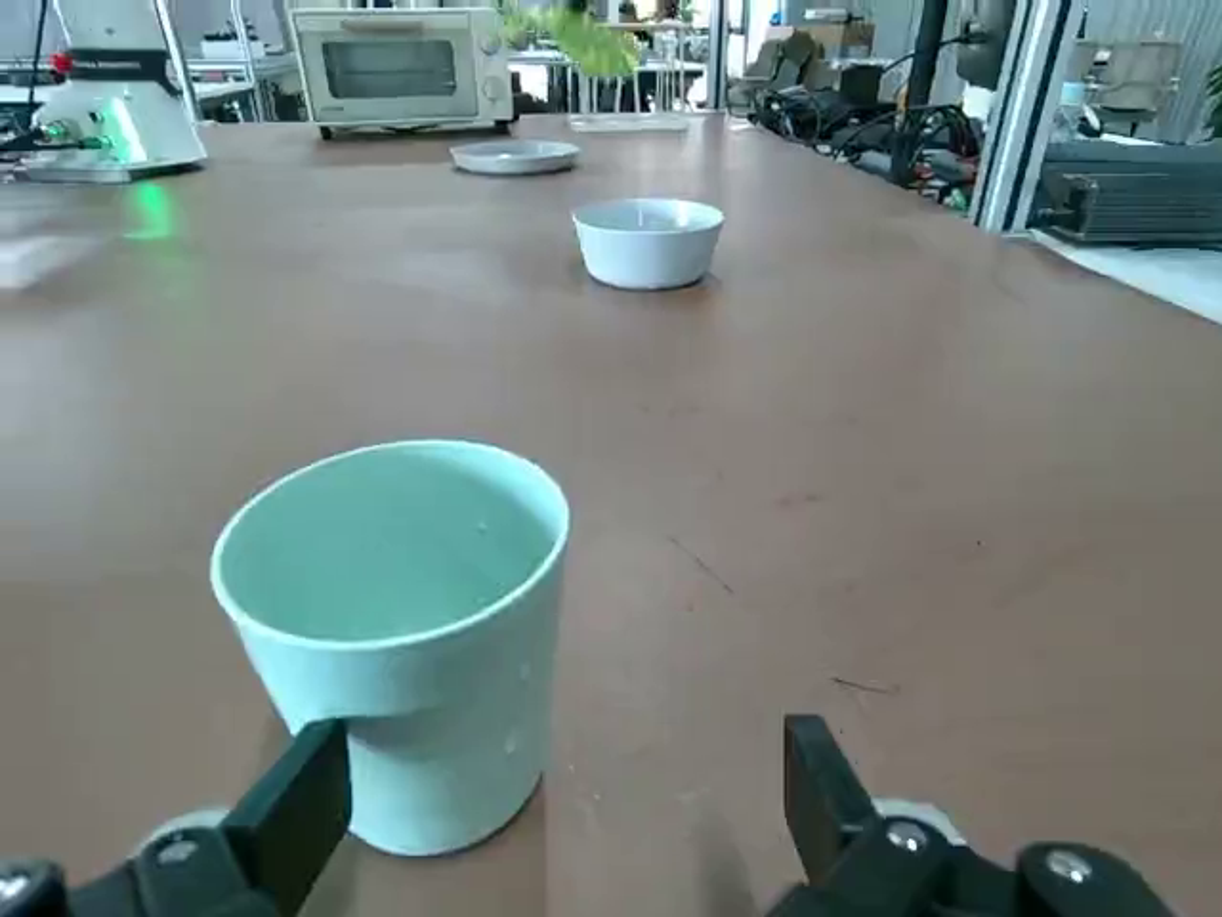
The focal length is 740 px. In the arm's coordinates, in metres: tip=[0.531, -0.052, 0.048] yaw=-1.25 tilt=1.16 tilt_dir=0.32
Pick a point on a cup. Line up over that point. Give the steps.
Cup: pixel (388, 577)
Spot straight below the gripper: (578, 862)
Gap right in the image ~ -0.052 m
Gap up in the image ~ 0.050 m
Image right, in the arm's axes = (cos(yaw), sin(yaw)) = (cos(-1.25), sin(-1.25)) = (0.315, -0.949)
Image up, in the arm's axes = (-sin(yaw), cos(yaw)) = (0.949, 0.315)
Move = gap right * image right + gap up * image up = -0.052 * (0.315, -0.949) + 0.050 * (0.949, 0.315) = (0.031, 0.065) m
Target = tip + move = (0.531, -0.052) + (0.031, 0.065) = (0.562, 0.013) m
Distance to move = sqrt(0.031**2 + 0.065**2) = 0.072 m
Already lined up (within 0.02 m)? 0.072 >= 0.02, so no
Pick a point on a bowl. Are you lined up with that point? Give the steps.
Bowl: pixel (642, 243)
Spot straight below the gripper: (578, 862)
Gap right in the image ~ 0.030 m
Gap up in the image ~ 0.436 m
Image right, in the arm's axes = (cos(yaw), sin(yaw)) = (cos(-1.25), sin(-1.25)) = (0.315, -0.949)
Image up, in the arm's axes = (-sin(yaw), cos(yaw)) = (0.949, 0.315)
Move = gap right * image right + gap up * image up = 0.030 * (0.315, -0.949) + 0.436 * (0.949, 0.315) = (0.423, 0.109) m
Target = tip + move = (0.531, -0.052) + (0.423, 0.109) = (0.954, 0.057) m
Distance to move = sqrt(0.423**2 + 0.109**2) = 0.437 m
Lined up (within 0.02 m)? 0.437 >= 0.02, so no
